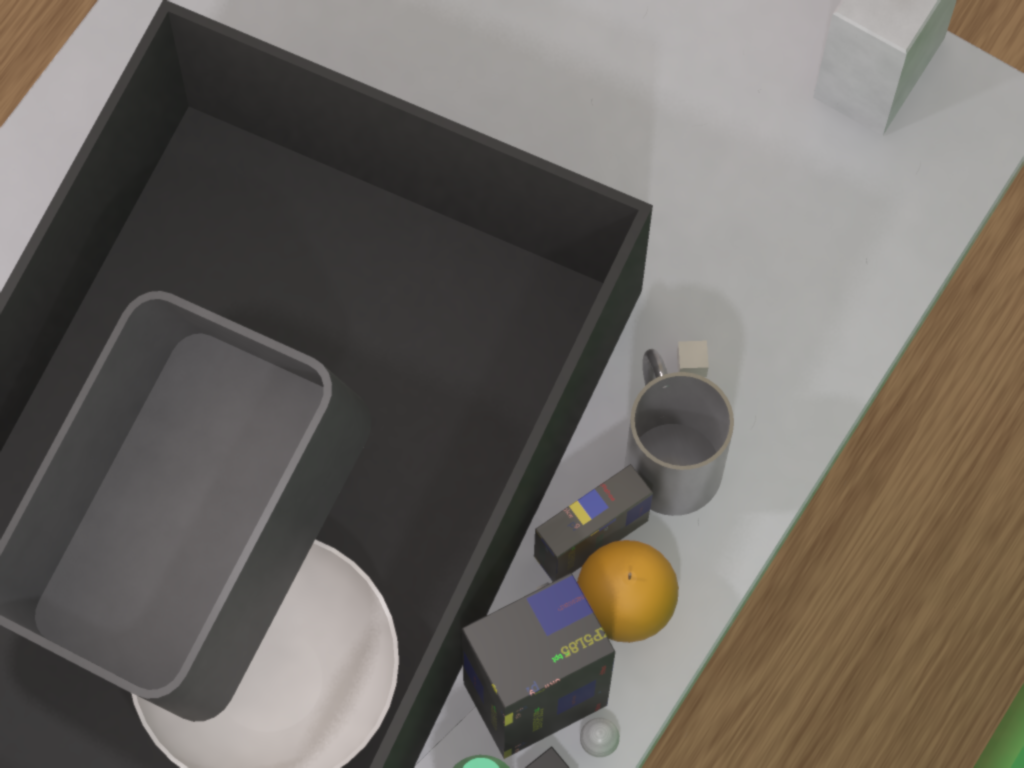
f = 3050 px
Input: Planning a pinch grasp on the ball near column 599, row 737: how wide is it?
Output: 0.03 m
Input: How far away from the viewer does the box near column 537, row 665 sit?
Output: 2.12 m
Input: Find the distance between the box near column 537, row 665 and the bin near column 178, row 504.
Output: 0.31 m
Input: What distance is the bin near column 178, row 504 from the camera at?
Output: 2.24 m
